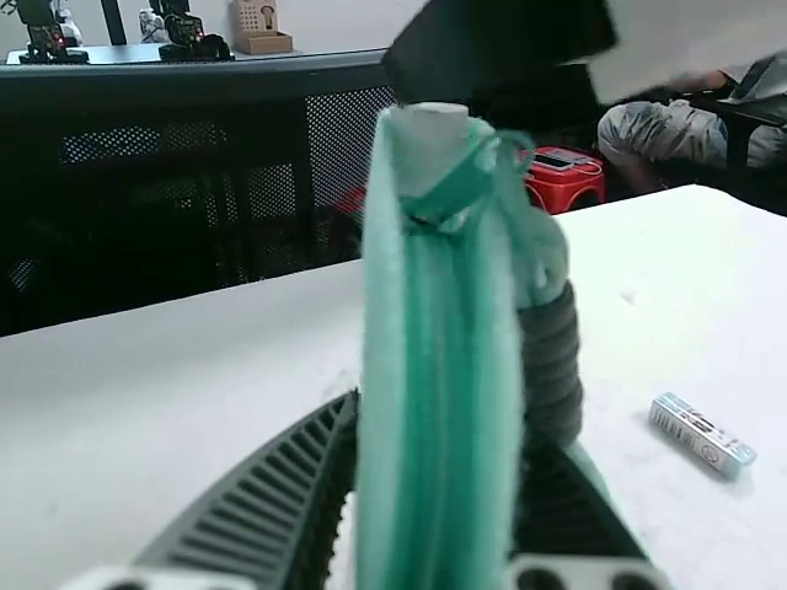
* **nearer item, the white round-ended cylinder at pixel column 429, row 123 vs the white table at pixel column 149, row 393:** white round-ended cylinder
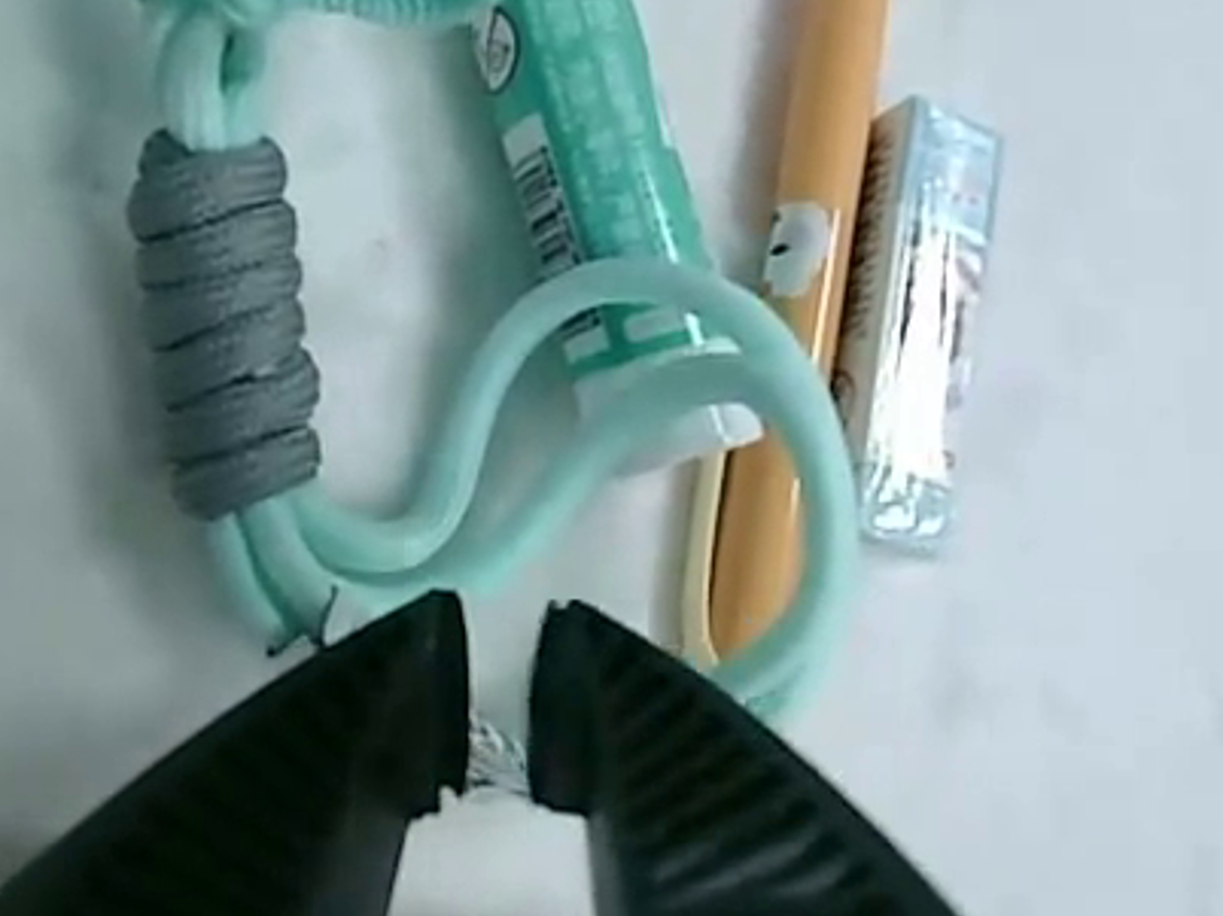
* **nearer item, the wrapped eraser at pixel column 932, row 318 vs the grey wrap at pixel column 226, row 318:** grey wrap
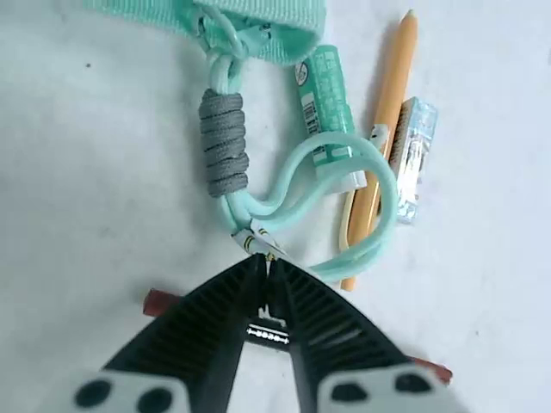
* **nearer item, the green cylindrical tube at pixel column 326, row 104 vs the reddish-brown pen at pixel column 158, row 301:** reddish-brown pen
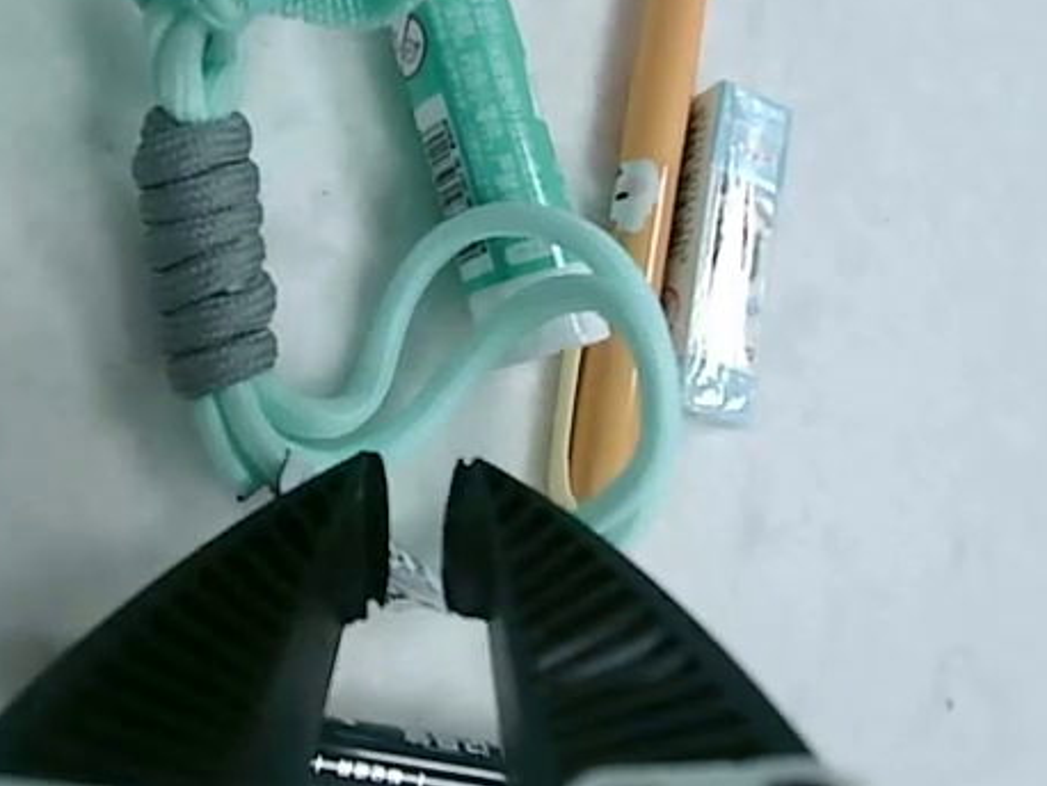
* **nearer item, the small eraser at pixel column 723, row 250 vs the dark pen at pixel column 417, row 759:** dark pen
